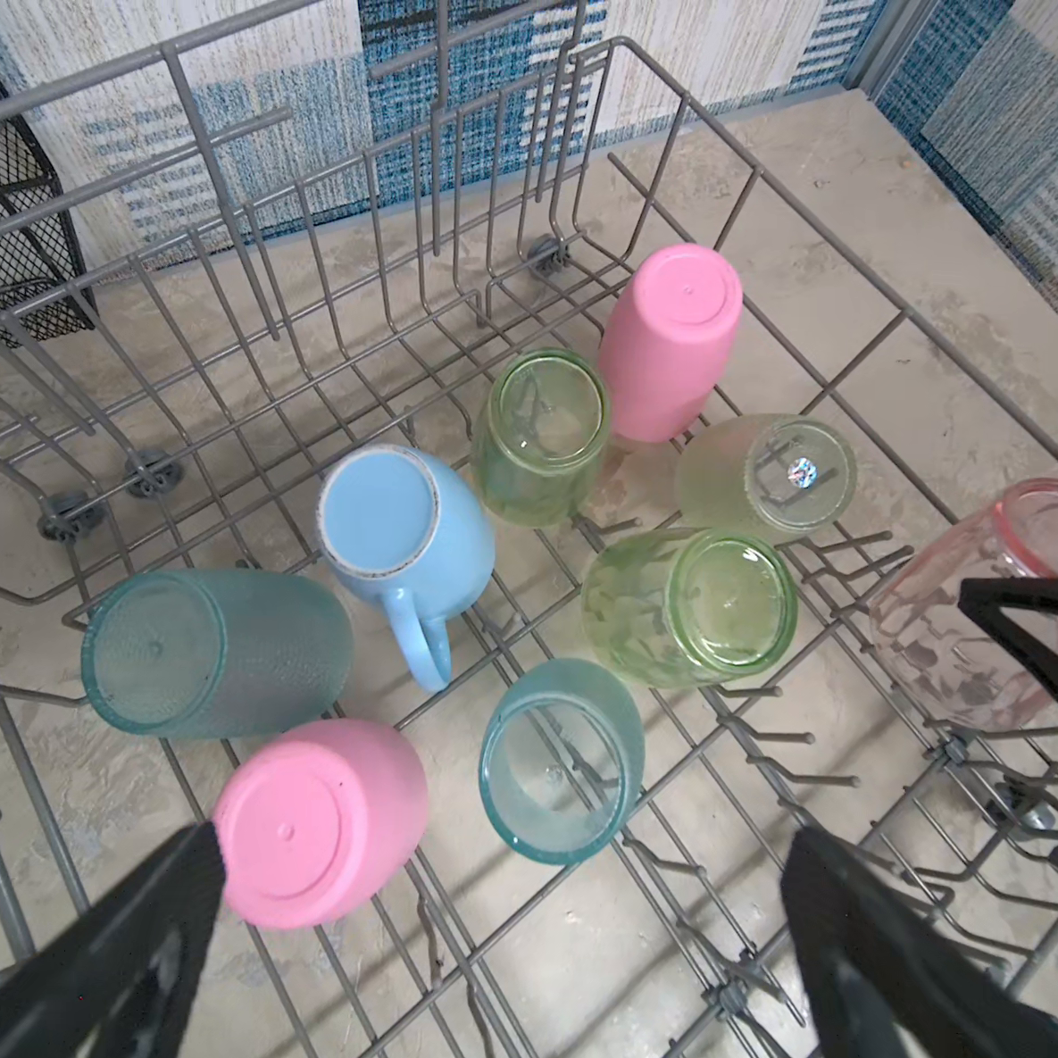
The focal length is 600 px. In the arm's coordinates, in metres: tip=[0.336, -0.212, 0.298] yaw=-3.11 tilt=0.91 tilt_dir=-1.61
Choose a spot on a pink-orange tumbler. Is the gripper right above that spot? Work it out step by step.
Pink-orange tumbler: at (928, 639)
Going straight down, the gripper lands at: (453, 833)
Gap right in the image: about 0.227 m
Gap up in the image: about 0.077 m
Image right, in the arm's axes = (cos(yaw), sin(yaw)) = (cos(-3.11), sin(-3.11)) = (-1.000, -0.032)
Image up, in the arm's axes = (-sin(yaw), cos(yaw)) = (0.032, -1.000)
Move = gap right * image right + gap up * image up = 0.227 * (-1.000, -0.032) + 0.077 * (0.032, -1.000) = (-0.225, -0.084) m
New position = tip + move = (0.336, -0.212) + (-0.225, -0.084) = (0.111, -0.296) m
Length of the move = sqrt((-0.225)^2 + (-0.084)^2) = 0.240 m
Lined up (within 0.02 m)? 0.240 >= 0.02, so no
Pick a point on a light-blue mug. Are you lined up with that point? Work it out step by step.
Light-blue mug: at (409, 529)
Going straight down, the gripper lands at: (453, 833)
Gap right in the image: about -0.025 m
Gap up in the image: about 0.115 m
Image right, in the arm's axes = (cos(yaw), sin(yaw)) = (cos(-3.11), sin(-3.11)) = (-1.000, -0.032)
Image up, in the arm's axes = (-sin(yaw), cos(yaw)) = (0.032, -1.000)
Move = gap right * image right + gap up * image up = -0.025 * (-1.000, -0.032) + 0.115 * (0.032, -1.000) = (0.029, -0.114) m
New position = tip + move = (0.336, -0.212) + (0.029, -0.114) = (0.365, -0.326) m
Length of the move = sqrt(0.029^2 + (-0.114)^2) = 0.118 m
Lined up (within 0.02 m)? 0.118 >= 0.02, so no
